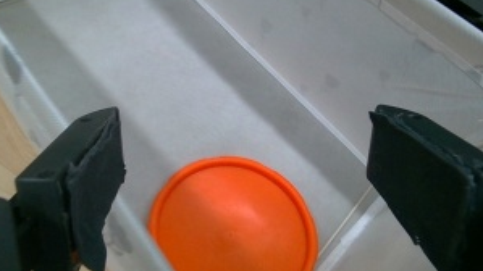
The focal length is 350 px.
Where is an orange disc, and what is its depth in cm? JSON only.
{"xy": [233, 228], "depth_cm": 32.5}
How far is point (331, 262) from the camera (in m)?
0.329
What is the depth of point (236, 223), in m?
0.328
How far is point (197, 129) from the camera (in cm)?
38.1
